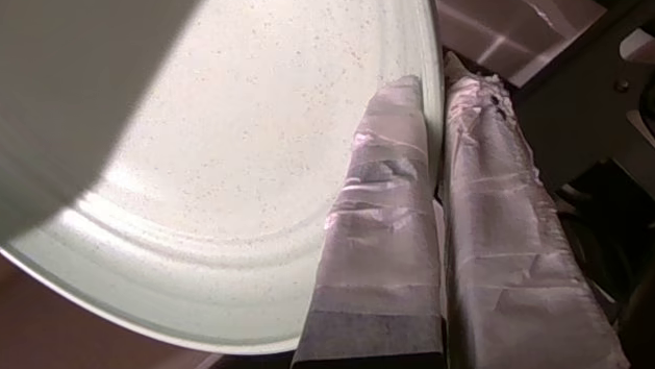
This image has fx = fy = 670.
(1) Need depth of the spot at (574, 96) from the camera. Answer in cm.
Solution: 28.5 cm.
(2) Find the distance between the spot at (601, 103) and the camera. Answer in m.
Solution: 0.282 m.
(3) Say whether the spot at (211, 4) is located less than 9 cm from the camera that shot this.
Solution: Nope.
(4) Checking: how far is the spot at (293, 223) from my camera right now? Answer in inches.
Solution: 7.4 in.
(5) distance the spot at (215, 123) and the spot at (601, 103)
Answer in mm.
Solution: 177 mm.
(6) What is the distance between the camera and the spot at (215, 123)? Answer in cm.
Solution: 19.4 cm.
